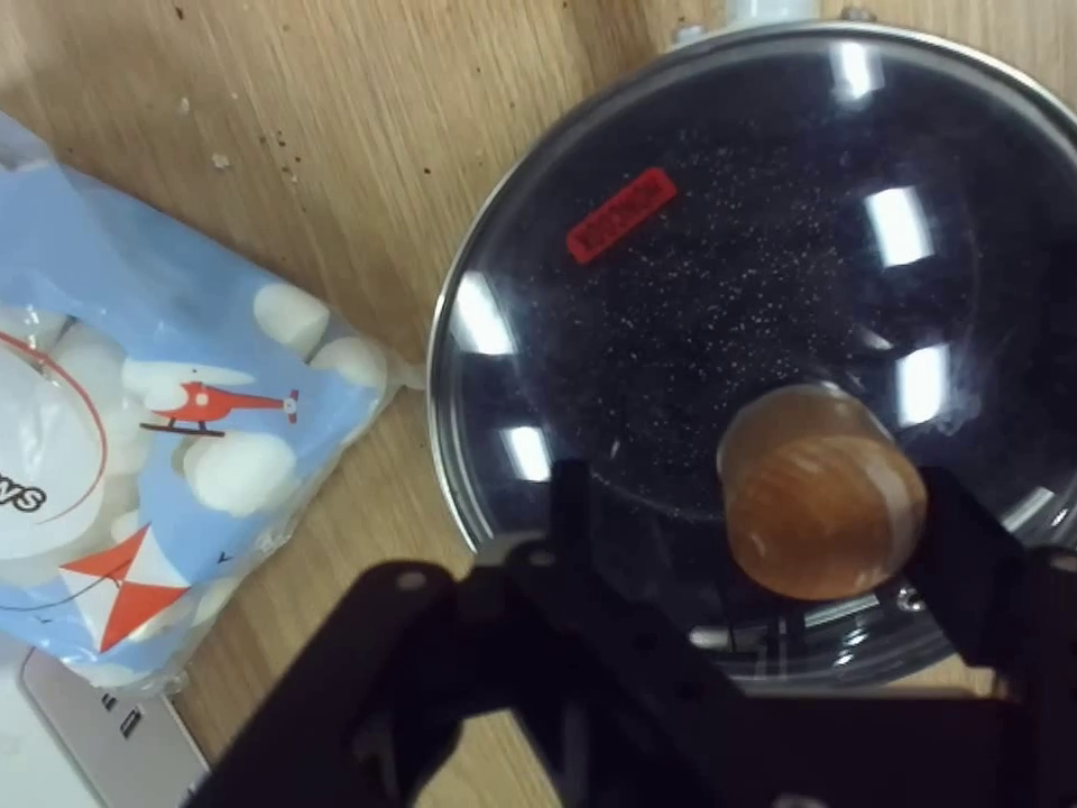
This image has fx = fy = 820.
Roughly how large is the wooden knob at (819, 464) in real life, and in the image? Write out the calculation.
True span: about 4.2 cm
Opposite edges: (808, 383), (839, 600)
Span in pixels = sqrt((839 - 808)^2 + (600 - 383)^2) = 219 px
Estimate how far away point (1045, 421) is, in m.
0.188
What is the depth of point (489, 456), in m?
0.200
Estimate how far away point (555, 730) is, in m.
0.111
